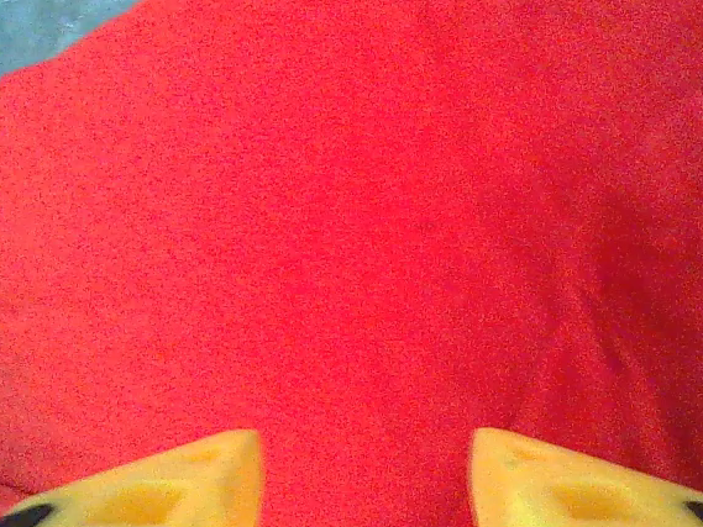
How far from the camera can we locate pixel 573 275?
5.13 inches

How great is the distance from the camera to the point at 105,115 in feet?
0.720

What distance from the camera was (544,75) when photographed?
127 mm

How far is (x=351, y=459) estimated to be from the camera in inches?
6.98

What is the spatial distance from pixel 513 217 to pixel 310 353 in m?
0.088

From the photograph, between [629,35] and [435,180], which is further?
[435,180]

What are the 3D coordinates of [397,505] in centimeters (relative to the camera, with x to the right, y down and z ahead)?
(1.6, 8.6, 17.0)

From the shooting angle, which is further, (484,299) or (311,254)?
(311,254)

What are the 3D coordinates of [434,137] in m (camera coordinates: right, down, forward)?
(0.025, -0.038, 0.145)

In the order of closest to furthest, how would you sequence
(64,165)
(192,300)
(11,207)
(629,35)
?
(629,35)
(192,300)
(64,165)
(11,207)

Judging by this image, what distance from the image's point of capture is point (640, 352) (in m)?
0.125

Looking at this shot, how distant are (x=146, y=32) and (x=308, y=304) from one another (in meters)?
0.130

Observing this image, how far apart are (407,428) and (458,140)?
9.6 centimetres

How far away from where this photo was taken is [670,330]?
12.1 centimetres

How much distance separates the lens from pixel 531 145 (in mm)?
131

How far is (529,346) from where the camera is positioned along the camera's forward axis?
0.139 m

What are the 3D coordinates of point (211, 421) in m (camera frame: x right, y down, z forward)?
(-0.061, 0.070, 0.212)

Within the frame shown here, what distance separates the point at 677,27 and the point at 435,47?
0.060 meters

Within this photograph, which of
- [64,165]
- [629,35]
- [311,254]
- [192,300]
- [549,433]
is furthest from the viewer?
[64,165]

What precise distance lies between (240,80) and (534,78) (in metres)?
0.104

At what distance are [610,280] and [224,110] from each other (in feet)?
0.474

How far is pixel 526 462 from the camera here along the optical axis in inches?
2.91
